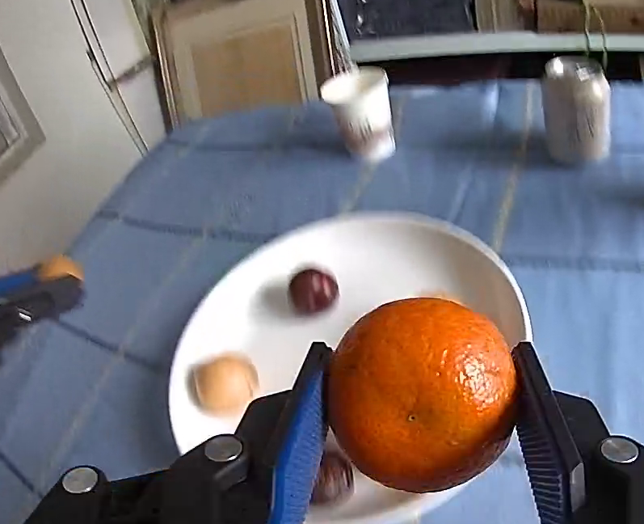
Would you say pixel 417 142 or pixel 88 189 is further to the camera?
pixel 88 189

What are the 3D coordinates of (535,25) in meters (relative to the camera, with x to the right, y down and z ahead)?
(0.542, -0.627, 1.118)

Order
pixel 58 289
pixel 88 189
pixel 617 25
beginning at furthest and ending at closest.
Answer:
1. pixel 88 189
2. pixel 617 25
3. pixel 58 289

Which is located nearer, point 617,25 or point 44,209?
point 617,25

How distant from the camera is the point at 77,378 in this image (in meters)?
0.442

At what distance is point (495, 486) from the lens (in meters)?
0.257

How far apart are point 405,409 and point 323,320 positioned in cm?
28.9

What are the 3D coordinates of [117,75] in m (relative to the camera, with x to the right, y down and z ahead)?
(-0.706, -0.591, 1.479)

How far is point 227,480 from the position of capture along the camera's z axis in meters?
0.074

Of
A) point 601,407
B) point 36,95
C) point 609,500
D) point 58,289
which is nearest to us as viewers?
point 609,500

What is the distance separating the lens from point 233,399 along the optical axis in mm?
334

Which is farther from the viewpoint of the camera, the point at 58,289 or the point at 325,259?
the point at 325,259

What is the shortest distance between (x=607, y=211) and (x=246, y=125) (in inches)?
20.02

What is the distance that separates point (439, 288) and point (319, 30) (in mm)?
1108

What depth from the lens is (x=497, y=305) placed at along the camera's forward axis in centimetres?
31.6

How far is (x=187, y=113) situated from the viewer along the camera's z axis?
1.588 meters

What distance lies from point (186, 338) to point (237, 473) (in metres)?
0.319

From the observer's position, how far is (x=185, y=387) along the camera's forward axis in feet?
1.158

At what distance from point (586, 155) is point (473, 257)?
0.581 ft

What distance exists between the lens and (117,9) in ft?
4.588

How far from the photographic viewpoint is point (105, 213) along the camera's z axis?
2.093 ft

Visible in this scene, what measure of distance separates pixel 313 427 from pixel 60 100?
156.0cm

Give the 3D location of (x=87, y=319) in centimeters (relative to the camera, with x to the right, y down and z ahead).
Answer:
(-25.8, 6.4, 49.9)
